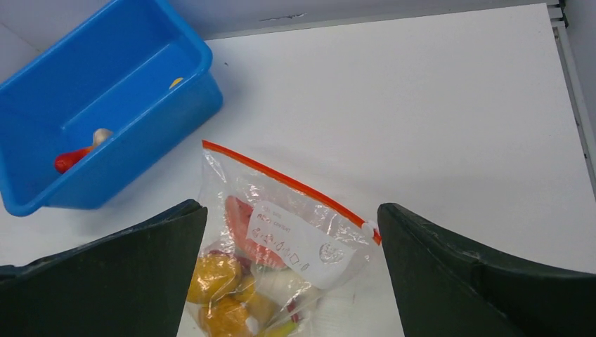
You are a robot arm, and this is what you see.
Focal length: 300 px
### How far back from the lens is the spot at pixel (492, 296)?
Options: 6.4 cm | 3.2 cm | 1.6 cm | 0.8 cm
6.4 cm

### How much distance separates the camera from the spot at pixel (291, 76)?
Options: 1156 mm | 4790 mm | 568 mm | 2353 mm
568 mm

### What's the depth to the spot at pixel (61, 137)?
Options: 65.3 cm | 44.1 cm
65.3 cm

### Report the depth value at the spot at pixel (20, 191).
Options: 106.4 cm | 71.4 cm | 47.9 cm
47.9 cm

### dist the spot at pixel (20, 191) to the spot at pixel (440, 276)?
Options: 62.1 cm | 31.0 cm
62.1 cm

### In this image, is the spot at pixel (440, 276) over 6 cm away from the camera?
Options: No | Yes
Yes

